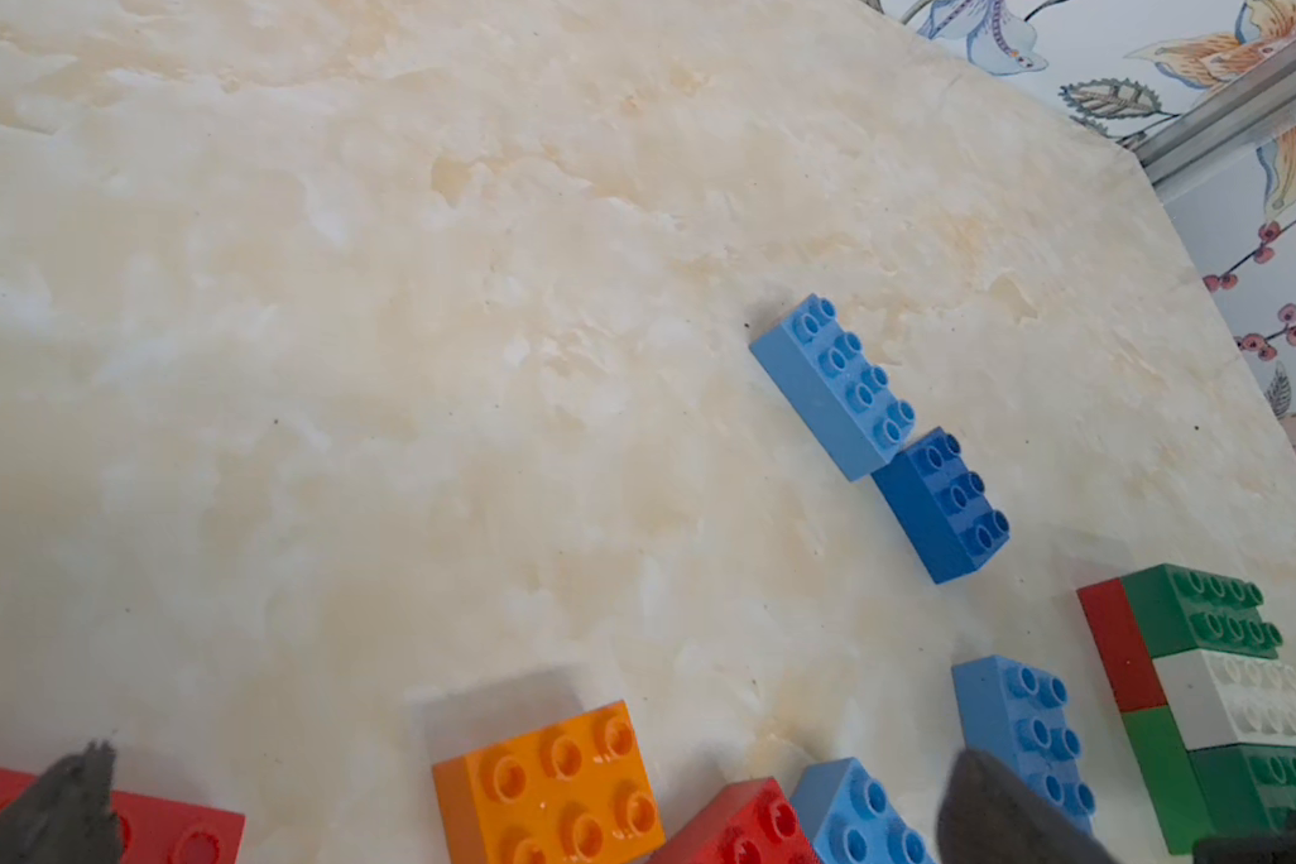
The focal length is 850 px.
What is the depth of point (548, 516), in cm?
25.3
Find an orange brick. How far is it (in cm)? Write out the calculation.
Position in the image: (552, 807)
Endpoints: (448, 849), (648, 783)
Size in the image = sqrt((648 - 448)**2 + (849 - 783)**2) = 211 px
Real size ~ 4.9 cm
Depth = focal length * real size / size in the image = 850 * 4.9 / 211 = 19.7 cm
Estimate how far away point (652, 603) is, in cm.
25.7
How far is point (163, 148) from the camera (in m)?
0.247
